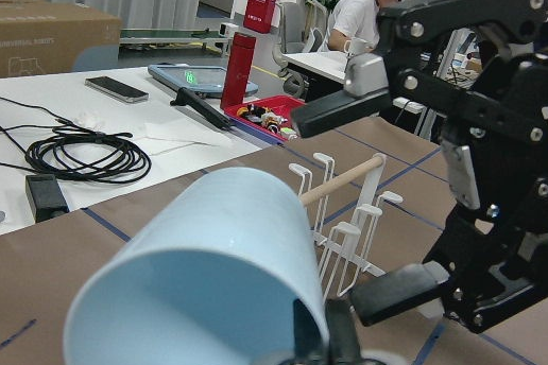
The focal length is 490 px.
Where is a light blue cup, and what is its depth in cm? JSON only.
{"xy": [197, 294], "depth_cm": 18.0}
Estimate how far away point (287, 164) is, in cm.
101.0
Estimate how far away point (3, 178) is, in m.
0.848
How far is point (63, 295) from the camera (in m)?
0.548
